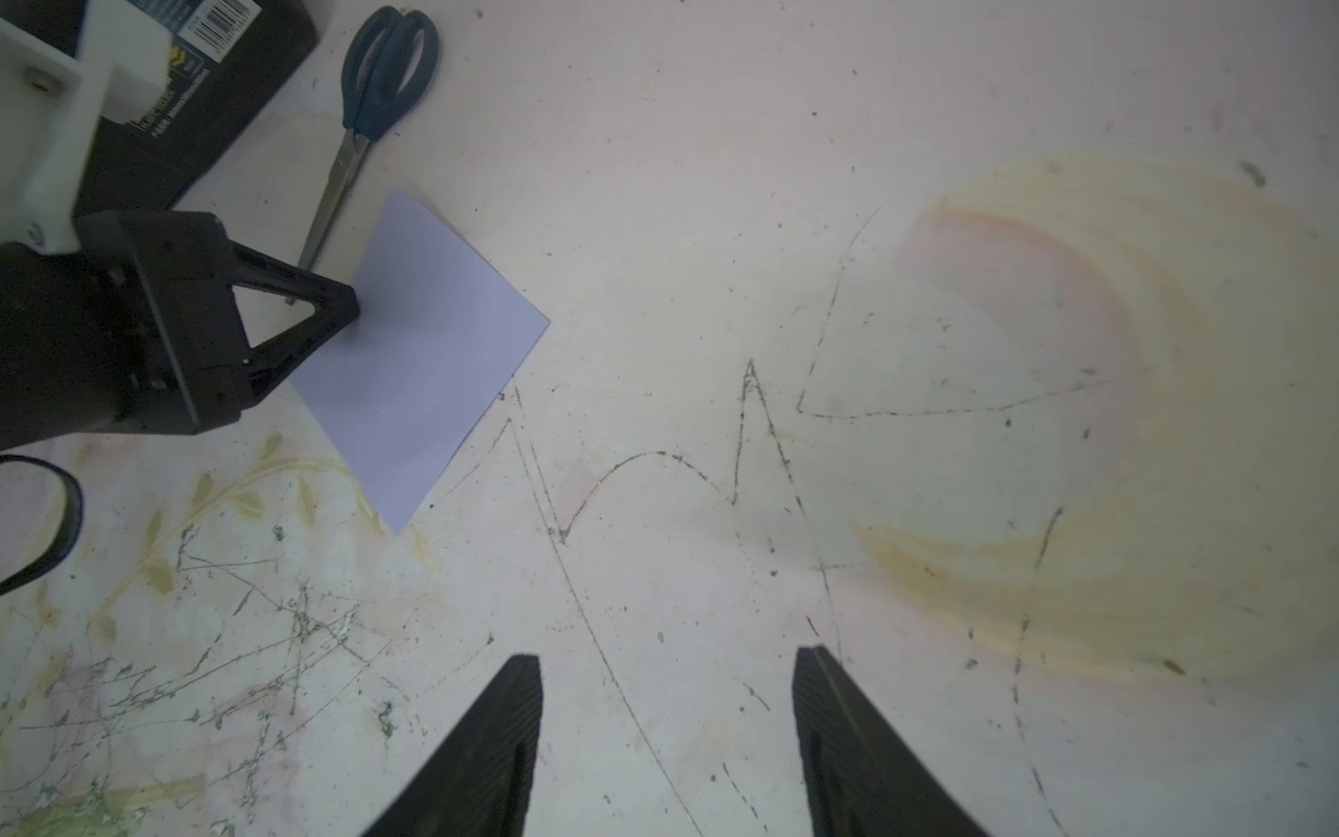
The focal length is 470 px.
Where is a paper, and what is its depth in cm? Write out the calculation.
Pixel: (402, 381)
Edge pixels: (335, 447), (474, 252)
Span in the image = sqrt((474 - 335)^2 + (447 - 252)^2) = 239 px
Physical span ≈ 11.8 cm
Depth = focal length * physical span / span in the image = 470 * 11.8 / 239 = 23.2 cm
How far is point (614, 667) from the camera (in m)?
0.177
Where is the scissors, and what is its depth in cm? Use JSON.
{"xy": [379, 94], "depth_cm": 26.5}
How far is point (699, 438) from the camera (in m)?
0.181
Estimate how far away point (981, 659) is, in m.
0.142
